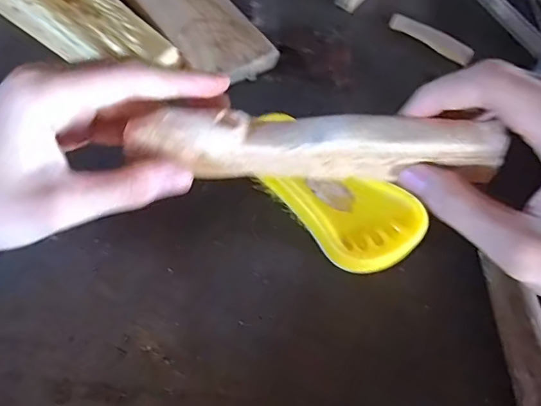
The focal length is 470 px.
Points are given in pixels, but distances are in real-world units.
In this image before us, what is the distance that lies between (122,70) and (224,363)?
0.574ft

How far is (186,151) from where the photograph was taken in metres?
0.238

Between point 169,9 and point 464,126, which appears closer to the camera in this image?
point 464,126

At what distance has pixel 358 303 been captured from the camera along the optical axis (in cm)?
29.5

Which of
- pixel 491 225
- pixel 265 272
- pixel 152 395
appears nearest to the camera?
pixel 491 225

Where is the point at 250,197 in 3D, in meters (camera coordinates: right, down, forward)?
(-0.014, -0.004, 0.318)

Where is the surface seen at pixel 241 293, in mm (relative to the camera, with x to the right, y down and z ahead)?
(-18, 57, 299)

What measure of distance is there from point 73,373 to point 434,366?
0.715 feet

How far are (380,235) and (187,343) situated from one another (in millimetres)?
134

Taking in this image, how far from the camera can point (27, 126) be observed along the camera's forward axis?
0.672 feet

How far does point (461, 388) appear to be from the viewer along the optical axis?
28.3 cm

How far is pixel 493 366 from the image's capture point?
285 mm

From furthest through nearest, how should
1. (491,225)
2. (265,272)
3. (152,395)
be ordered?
(265,272)
(152,395)
(491,225)

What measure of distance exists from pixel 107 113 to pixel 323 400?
204 millimetres

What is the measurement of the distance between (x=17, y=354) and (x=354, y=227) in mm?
217

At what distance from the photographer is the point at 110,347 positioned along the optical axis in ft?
0.935

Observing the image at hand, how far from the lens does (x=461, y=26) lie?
1.227ft

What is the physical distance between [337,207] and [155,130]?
4.59 inches

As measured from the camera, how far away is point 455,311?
0.297 meters

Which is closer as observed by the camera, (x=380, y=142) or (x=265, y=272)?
(x=380, y=142)

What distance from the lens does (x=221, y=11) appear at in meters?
0.358

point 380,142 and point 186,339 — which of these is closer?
point 380,142

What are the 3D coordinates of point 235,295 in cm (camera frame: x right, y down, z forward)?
(-2.2, 5.9, 29.8)
